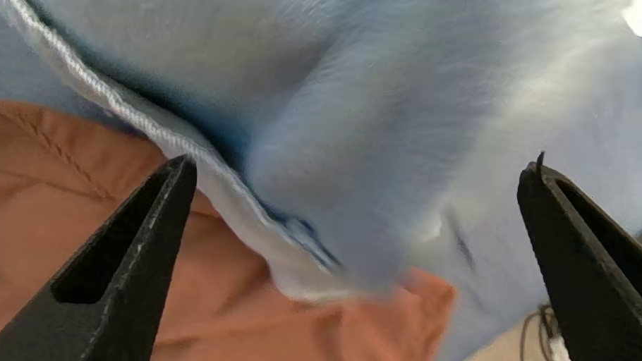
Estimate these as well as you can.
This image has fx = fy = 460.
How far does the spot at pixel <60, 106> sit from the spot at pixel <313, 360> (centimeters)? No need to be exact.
27
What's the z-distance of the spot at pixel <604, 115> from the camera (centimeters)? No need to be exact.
70
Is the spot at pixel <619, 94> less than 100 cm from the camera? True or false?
true
